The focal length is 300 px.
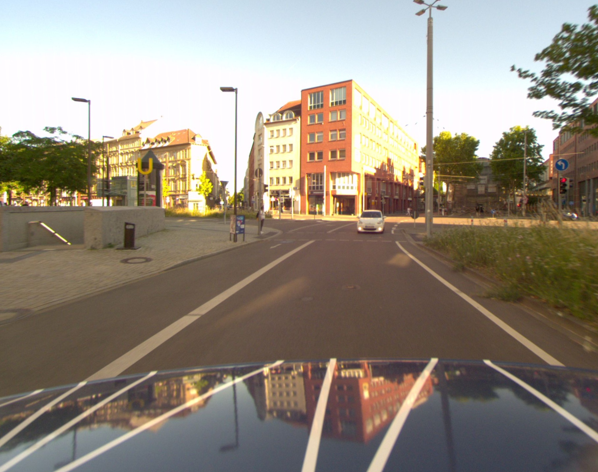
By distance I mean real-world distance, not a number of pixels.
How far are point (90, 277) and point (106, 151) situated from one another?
22633 mm

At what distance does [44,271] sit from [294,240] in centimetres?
1029

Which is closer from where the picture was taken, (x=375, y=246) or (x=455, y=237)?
(x=455, y=237)

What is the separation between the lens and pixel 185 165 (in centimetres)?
7010

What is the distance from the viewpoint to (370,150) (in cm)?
5401

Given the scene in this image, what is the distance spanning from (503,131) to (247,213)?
176 feet

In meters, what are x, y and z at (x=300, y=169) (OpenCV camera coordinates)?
(0.59, -12.00, 52.91)

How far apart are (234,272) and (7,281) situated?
4.76 meters

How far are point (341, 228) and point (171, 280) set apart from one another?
1527 centimetres

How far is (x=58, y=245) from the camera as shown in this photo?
13.1 metres

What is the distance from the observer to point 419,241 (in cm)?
1315

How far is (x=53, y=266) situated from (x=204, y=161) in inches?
2563

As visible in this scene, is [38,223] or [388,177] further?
[388,177]

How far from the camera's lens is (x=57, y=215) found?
42.2 feet

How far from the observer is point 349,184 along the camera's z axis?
50.3 m

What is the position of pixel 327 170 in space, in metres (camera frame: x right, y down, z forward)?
(4.95, -10.91, 48.48)

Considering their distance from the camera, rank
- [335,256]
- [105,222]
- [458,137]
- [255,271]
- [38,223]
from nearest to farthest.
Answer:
[255,271]
[335,256]
[105,222]
[38,223]
[458,137]

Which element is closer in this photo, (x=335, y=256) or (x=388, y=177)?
(x=335, y=256)

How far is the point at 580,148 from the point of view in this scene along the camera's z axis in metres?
51.7

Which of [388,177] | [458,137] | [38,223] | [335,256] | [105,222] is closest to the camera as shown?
[335,256]

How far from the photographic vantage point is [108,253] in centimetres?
1057

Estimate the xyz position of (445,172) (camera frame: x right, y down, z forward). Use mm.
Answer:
(31156, -13369, 58777)

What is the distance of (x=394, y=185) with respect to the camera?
223 feet
